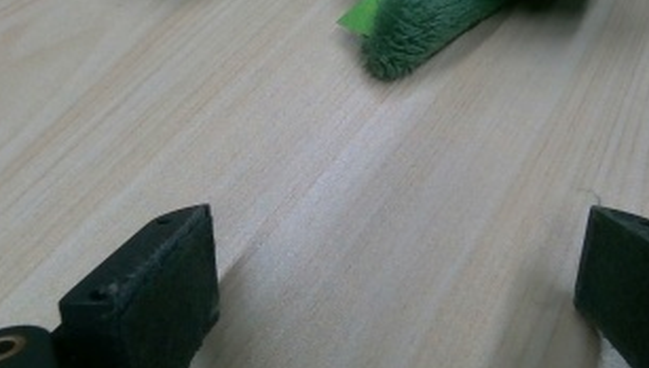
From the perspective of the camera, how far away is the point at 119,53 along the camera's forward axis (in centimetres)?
14.5

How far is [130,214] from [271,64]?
59 millimetres

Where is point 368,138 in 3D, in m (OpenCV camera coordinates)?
(0.012, -0.012, 0.124)

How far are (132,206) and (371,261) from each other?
61 millimetres

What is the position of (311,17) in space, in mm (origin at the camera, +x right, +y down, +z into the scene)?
(-4, -53, 149)

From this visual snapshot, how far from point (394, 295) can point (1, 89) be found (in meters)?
0.127

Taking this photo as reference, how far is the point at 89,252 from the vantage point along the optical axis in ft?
0.370

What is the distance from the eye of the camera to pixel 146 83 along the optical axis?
0.454ft

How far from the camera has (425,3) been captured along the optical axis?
126 millimetres

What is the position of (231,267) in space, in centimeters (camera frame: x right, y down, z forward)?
(-2.2, 2.0, 10.9)

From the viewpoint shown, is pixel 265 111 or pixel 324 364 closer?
pixel 324 364

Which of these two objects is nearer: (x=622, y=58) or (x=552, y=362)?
(x=552, y=362)

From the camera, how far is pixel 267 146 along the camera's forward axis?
4.92 inches

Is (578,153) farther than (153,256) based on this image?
Yes

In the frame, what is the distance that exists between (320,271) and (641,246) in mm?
65

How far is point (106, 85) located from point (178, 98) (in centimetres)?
2.2

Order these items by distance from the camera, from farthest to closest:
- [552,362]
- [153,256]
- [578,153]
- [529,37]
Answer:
[529,37] → [578,153] → [552,362] → [153,256]

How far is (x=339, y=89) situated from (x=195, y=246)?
0.227ft

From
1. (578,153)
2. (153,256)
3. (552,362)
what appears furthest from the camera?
(578,153)

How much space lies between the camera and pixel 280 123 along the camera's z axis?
12.8 cm

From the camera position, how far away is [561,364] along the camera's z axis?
3.64 inches

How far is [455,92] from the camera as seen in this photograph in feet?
0.428

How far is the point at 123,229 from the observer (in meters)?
0.115
